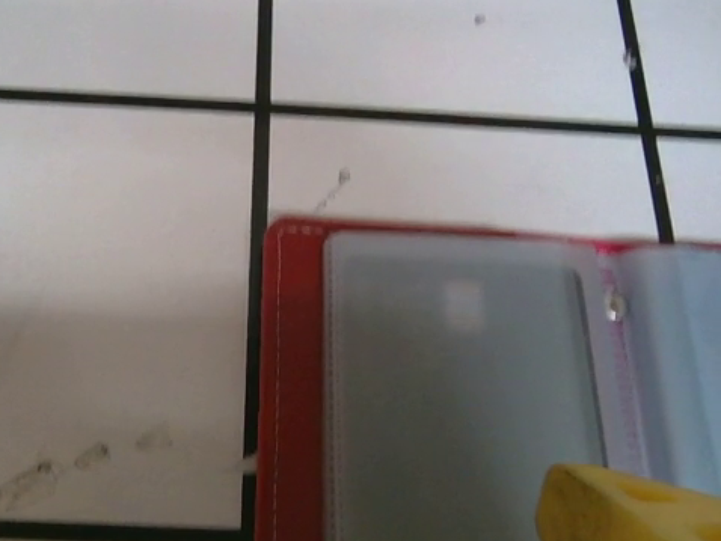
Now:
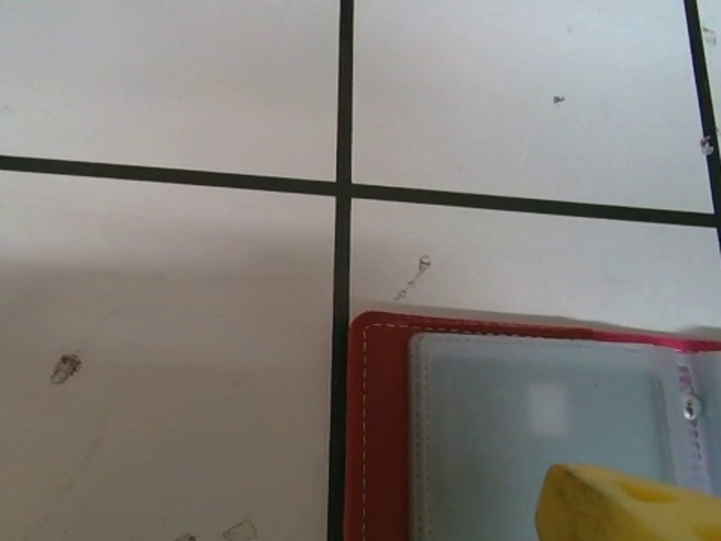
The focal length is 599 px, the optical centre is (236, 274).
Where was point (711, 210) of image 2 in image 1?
[634, 122]
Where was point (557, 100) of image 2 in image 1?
[478, 20]
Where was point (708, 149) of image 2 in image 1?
[630, 64]
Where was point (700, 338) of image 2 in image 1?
[624, 239]
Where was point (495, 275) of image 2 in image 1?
[416, 186]
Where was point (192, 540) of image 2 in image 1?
[104, 450]
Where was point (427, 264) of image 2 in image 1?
[347, 177]
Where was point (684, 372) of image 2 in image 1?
[607, 273]
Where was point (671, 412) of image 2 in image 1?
[592, 311]
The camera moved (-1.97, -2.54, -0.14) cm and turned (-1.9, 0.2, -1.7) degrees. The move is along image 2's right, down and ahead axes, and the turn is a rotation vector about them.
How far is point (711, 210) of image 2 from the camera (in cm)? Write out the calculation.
Same point in image 1: (634, 122)
Lens distortion: small
Corrected for the turn = (634, 122) rotated by (1.9, -0.2, 1.7) degrees = (639, 113)
Parallax in y = 113 − 210 = -97 px
Pixels from centre = 113 − 274 = -161 px
Depth = (focal length × move down − pixels from centre × move ahead) / parallax = (599 × (-2.54) − (-161) × (-0.14)) / (-97) = (-1521.46 − 22.54) / (-97) = -1544 / (-97) = 15.9 cm
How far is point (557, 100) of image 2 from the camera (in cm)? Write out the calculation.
Same point in image 1: (478, 20)
Lens distortion: small
Corrected for the turn = (478, 20) rotated by (1.9, -0.2, 1.7) degrees = (487, 4)
Parallax in y = 4 − 100 = -96 px
Pixels from centre = 4 − 274 = -270 px
Depth = (focal length × move down − pixels from centre × move ahead) / parallax = (599 × (-2.54) − (-270) × (-0.14)) / (-96) = (-1521.46 − 37.8) / (-96) = -1559.26 / (-96) = 16.2 cm
